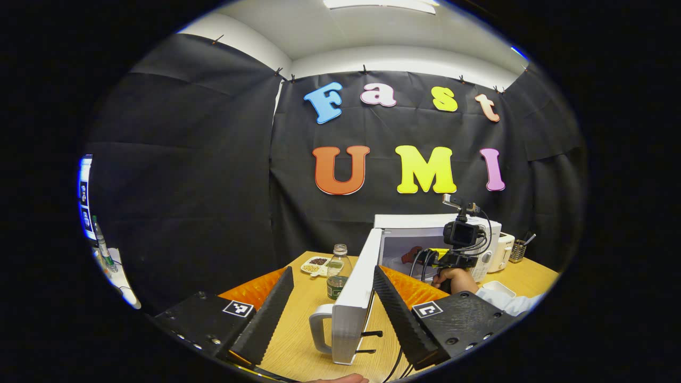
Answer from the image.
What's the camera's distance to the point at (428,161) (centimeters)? 83 cm
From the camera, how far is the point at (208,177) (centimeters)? 65 cm
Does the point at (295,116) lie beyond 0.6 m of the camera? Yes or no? yes
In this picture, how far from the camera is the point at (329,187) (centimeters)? 91 cm
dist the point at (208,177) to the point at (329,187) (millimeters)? 646 mm
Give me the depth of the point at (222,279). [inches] 25 in
